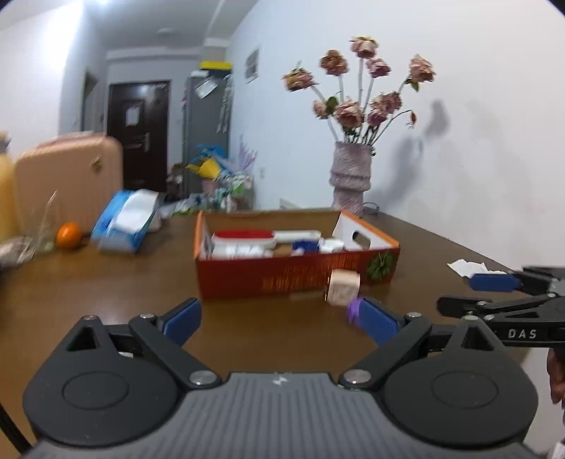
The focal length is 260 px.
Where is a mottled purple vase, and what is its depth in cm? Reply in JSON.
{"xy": [350, 174], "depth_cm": 77.3}
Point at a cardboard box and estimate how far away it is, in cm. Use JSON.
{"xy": [277, 274], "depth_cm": 36.6}
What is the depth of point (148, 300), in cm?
34.1
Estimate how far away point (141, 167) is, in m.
4.202
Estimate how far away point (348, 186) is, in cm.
78.9
